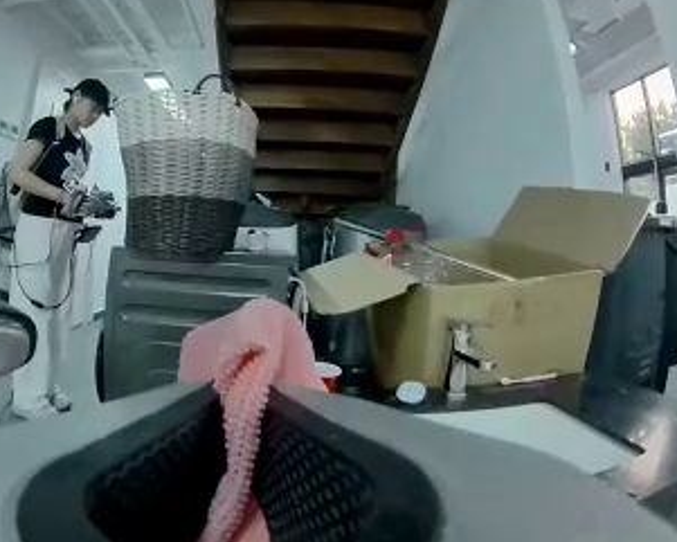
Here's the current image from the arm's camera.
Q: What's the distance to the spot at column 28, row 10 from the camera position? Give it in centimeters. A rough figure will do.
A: 118
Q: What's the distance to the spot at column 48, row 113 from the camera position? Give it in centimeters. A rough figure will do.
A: 166
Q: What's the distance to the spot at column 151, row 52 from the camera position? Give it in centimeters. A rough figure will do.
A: 205
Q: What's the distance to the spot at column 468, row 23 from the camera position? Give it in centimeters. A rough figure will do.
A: 155
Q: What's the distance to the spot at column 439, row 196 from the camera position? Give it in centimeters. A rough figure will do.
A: 210
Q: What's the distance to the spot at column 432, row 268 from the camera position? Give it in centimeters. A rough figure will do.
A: 113
